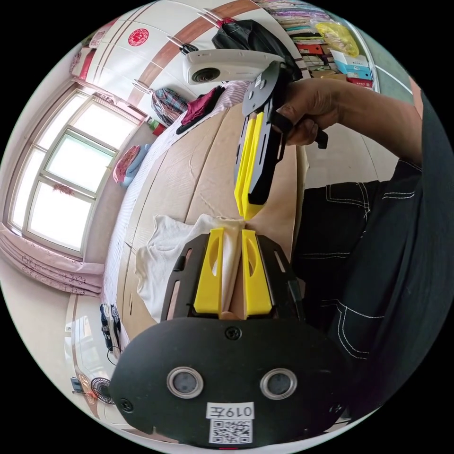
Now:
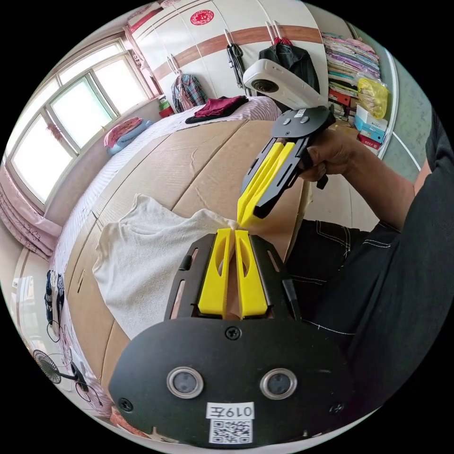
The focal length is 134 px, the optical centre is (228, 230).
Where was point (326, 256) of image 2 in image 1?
[343, 224]
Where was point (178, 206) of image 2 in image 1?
[189, 216]
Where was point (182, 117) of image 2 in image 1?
[173, 129]
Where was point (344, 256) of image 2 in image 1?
[364, 219]
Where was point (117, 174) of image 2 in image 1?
[136, 202]
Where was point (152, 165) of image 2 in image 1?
[160, 185]
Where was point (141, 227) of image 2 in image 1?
[164, 244]
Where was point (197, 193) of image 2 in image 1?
[201, 198]
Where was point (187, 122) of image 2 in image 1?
[177, 133]
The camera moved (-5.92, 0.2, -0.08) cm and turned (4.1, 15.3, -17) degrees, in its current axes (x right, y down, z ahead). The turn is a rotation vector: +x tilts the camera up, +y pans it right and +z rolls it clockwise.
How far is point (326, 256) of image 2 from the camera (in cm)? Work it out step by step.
Same point in image 1: (343, 224)
Lens distortion: too large to triangulate
Depth by eye ≈ 22.1 cm
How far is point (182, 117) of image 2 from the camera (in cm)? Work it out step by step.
Same point in image 1: (173, 129)
Lens distortion: too large to triangulate
Depth by eye ≈ 103.8 cm
